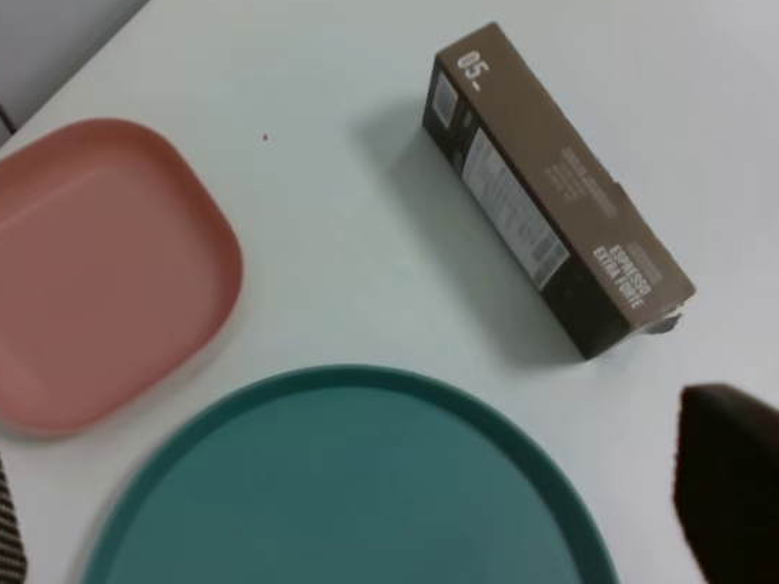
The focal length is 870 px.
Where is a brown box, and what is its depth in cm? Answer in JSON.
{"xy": [609, 280], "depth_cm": 35.5}
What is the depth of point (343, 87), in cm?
45.3
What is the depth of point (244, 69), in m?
0.452
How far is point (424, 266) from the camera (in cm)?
41.6
